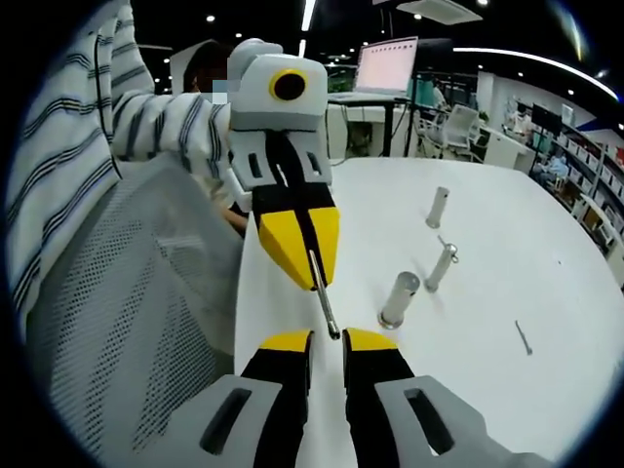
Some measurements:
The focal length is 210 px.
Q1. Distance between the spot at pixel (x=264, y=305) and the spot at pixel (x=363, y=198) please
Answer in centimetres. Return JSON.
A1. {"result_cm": 25.0}

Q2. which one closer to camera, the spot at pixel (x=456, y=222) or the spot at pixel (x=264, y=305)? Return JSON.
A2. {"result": "spot at pixel (x=264, y=305)"}

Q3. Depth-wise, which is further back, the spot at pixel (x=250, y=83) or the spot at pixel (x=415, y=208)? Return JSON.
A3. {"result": "spot at pixel (x=415, y=208)"}

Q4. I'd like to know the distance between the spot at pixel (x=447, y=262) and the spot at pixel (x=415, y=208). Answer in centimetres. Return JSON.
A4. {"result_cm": 18.3}

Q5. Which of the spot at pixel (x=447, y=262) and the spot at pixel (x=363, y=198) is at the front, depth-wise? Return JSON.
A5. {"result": "spot at pixel (x=447, y=262)"}

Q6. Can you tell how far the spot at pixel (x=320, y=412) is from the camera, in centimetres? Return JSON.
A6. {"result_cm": 12.3}

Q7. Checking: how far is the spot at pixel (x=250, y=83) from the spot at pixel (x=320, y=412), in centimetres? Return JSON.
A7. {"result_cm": 25.1}

